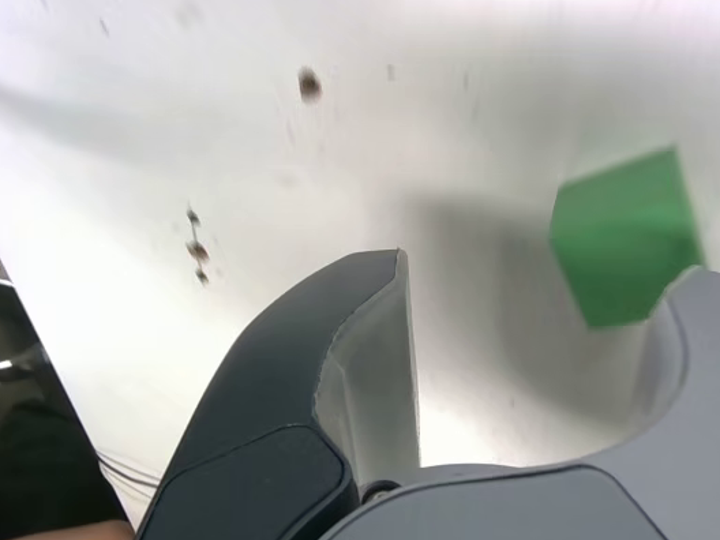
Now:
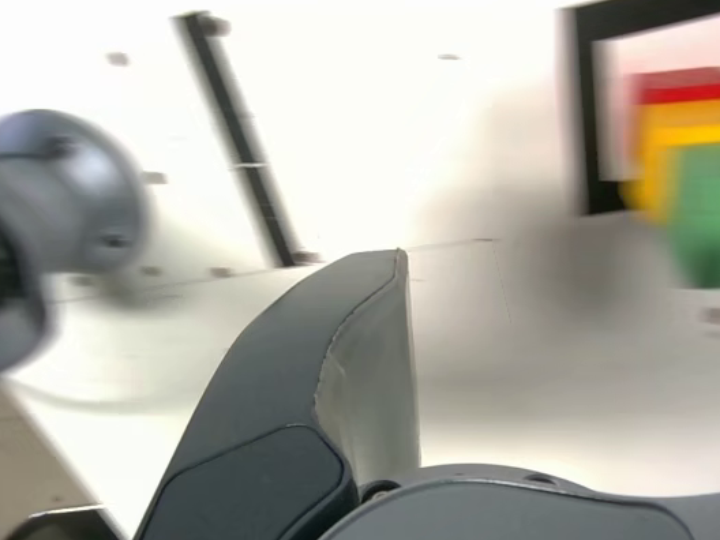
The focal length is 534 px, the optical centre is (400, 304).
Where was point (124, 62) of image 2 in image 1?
out of view
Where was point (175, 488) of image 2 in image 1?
on the gripper
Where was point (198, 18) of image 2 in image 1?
out of view
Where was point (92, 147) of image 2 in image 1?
out of view
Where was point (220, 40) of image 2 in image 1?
out of view
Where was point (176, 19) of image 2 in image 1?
out of view
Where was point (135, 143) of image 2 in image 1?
out of view
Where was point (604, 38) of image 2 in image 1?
out of view
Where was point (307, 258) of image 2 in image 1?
out of view
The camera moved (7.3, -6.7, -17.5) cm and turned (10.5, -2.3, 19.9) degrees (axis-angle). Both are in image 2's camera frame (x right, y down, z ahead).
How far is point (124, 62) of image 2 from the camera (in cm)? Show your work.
Same point in image 1: out of view, so can't triangulate
Depth by eye ≈ 28.9 cm
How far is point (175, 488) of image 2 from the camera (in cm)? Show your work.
Same point in image 1: it moves with the camera, so can't triangulate
Depth by eye ≈ 7.0 cm
